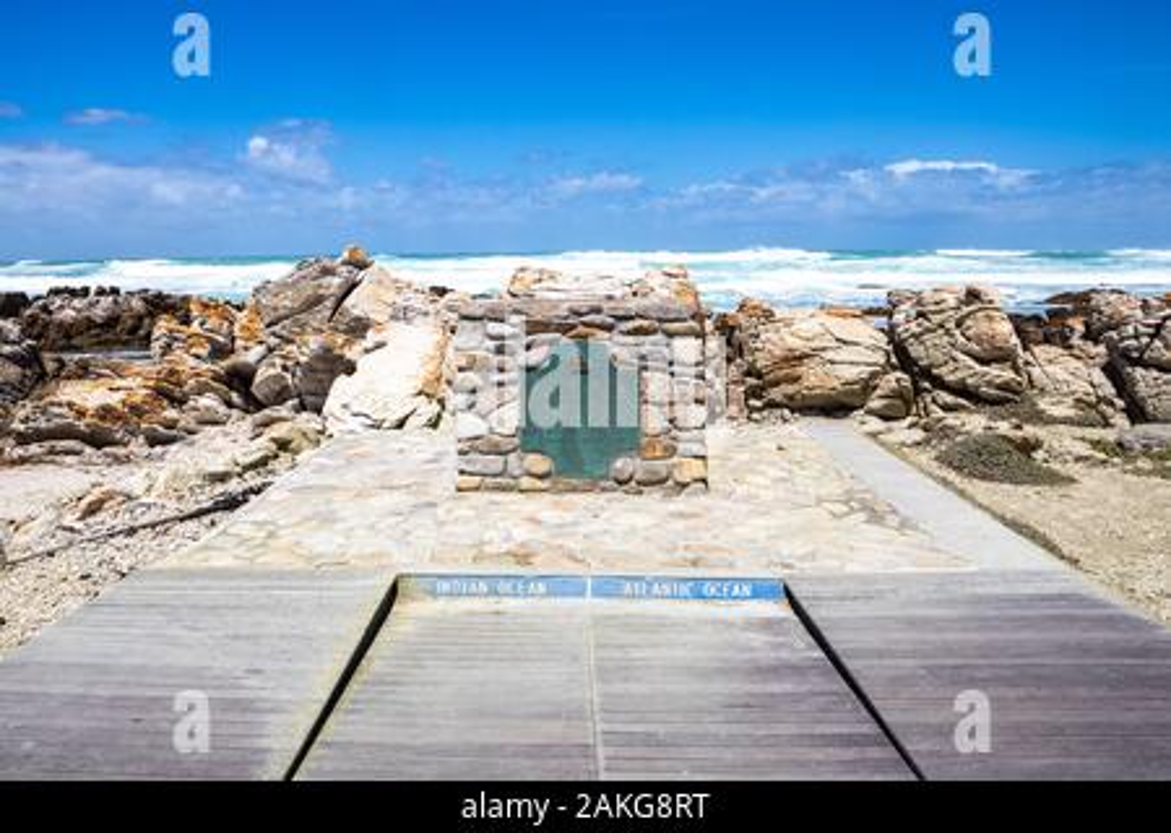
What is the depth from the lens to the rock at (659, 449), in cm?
827.3
